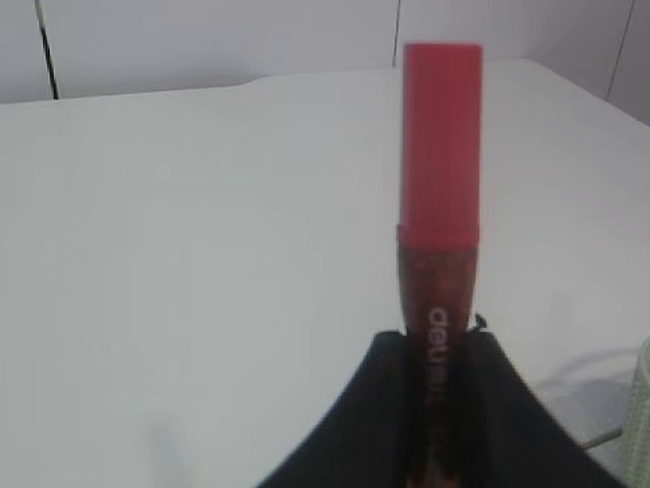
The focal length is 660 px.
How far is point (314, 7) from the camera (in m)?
0.788
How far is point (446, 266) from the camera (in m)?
0.104
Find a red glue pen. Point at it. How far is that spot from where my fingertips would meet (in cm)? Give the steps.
Where the fingertips would meet: pixel (434, 379), depth: about 12.0 cm
Red glue pen: pixel (438, 231), depth: about 10.3 cm
Ahead = object depth - fingertip depth = 10.3 - 12.0 = -1.7 cm
Right of the fingertips: about 0.0 cm
Down from the fingertips: about -2.8 cm
Distance = sqrt(ahead^2 + right^2 + down^2) = sqrt((-1.7)^2 + 0.0^2 + (-2.8)^2) = 3.3 cm
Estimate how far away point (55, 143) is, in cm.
60.6
